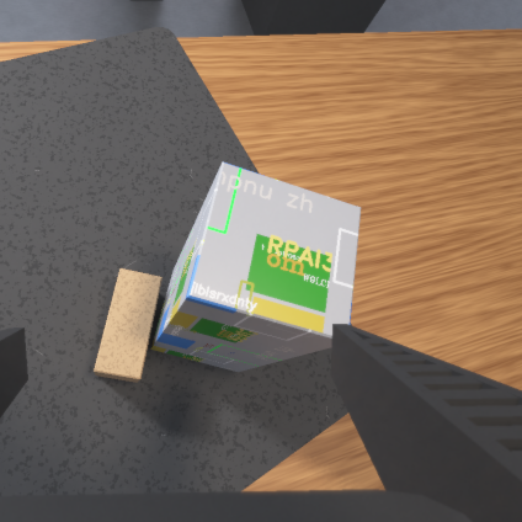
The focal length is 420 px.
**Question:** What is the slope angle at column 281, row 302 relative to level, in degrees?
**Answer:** around 0°

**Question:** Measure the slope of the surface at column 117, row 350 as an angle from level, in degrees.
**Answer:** around 0°

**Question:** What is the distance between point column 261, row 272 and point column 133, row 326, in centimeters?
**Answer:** around 11.9 cm

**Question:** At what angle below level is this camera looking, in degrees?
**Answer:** around 64°

